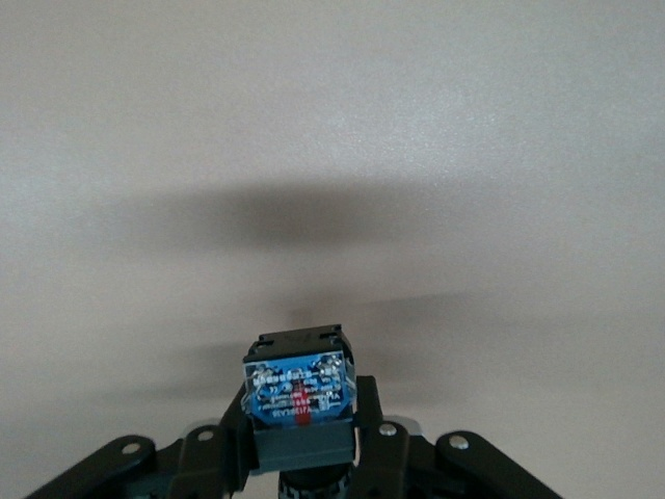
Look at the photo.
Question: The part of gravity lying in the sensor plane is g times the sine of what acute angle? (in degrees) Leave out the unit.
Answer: 10

